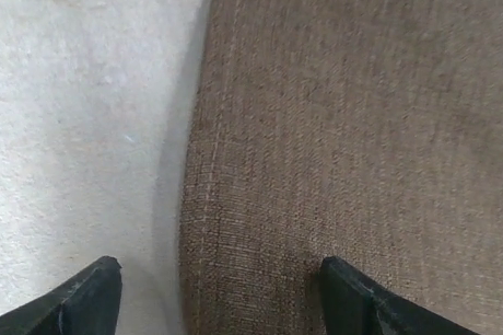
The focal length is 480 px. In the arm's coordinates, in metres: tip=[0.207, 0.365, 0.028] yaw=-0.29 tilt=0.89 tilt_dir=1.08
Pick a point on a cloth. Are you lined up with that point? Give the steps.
Cloth: at (436, 128)
Going straight down, the gripper lands at: (220, 266)
Gap right in the image ≈ 0.083 m
Gap up in the image ≈ 0.048 m
Image right, in the arm's axes = (cos(yaw), sin(yaw)) = (cos(-0.29), sin(-0.29)) = (0.958, -0.286)
Image up, in the arm's axes = (-sin(yaw), cos(yaw)) = (0.286, 0.958)
Move = gap right × image right + gap up × image up = 0.083 × (0.958, -0.286) + 0.048 × (0.286, 0.958) = (0.093, 0.022) m
New position = tip + move = (0.207, 0.365) + (0.093, 0.022) = (0.300, 0.387) m
Length of the move = √(0.093² + 0.022²) = 0.096 m
Lined up (within 0.02 m)? 0.096 ≥ 0.02, so no
